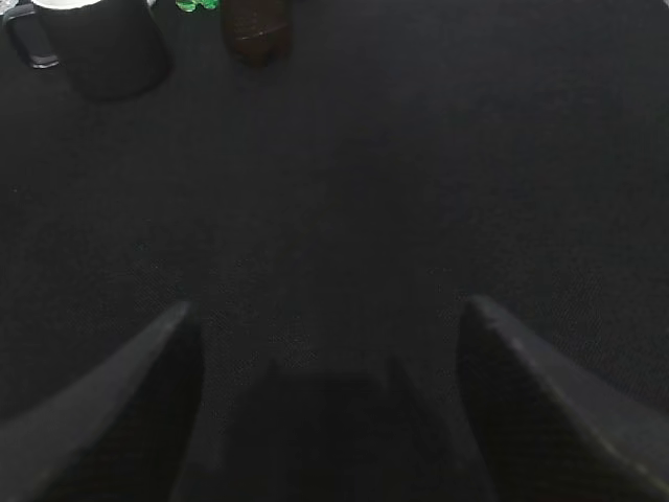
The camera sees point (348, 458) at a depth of 19.1 centimetres.
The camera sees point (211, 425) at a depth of 20.2 centimetres.
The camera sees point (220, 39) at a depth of 36.7 centimetres.
